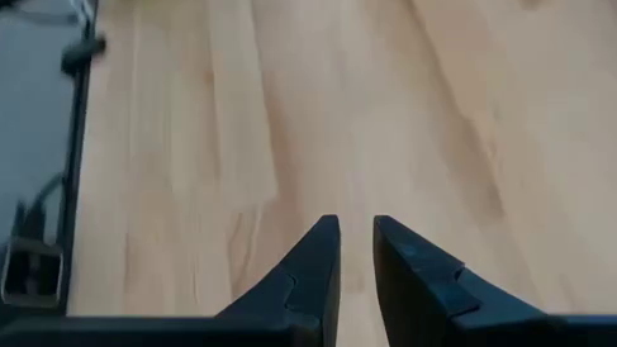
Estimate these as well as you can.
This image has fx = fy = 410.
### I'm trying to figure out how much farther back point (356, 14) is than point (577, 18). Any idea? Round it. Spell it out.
Seven centimetres

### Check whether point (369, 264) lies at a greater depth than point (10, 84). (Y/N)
N

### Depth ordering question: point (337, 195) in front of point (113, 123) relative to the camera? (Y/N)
Y

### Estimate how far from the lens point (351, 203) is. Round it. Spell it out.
Twenty-eight centimetres

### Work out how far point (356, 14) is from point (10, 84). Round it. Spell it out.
Forty-two centimetres

